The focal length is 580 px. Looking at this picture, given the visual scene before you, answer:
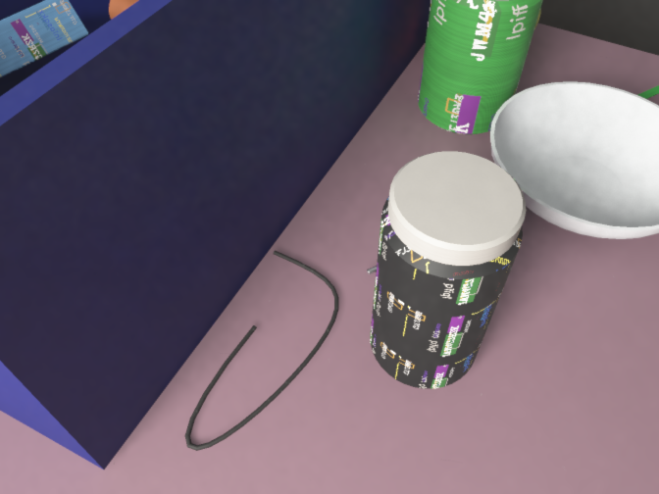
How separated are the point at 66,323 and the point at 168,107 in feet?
0.36

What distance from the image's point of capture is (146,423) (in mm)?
364

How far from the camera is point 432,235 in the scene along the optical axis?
266mm

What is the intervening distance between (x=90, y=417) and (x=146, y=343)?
0.05 metres

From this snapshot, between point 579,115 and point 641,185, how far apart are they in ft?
0.28

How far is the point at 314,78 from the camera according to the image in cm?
40.8

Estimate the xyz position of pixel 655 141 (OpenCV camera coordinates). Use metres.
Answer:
(0.280, -0.091, 0.489)

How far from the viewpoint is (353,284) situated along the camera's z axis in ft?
1.40

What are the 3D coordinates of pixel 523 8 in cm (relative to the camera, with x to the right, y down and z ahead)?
(14.6, -17.9, 43.2)

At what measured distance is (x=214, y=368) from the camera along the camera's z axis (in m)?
0.39

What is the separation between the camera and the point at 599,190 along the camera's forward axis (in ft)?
1.57

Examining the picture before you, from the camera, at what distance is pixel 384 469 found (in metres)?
0.34

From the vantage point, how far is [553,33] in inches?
25.01

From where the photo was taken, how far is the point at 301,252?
1.464ft

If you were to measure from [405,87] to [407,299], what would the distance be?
13.00 inches

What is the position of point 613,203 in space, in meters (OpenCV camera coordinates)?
(0.234, -0.036, 0.471)

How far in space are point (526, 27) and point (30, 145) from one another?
376mm

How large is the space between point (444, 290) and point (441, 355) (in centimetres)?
6.6
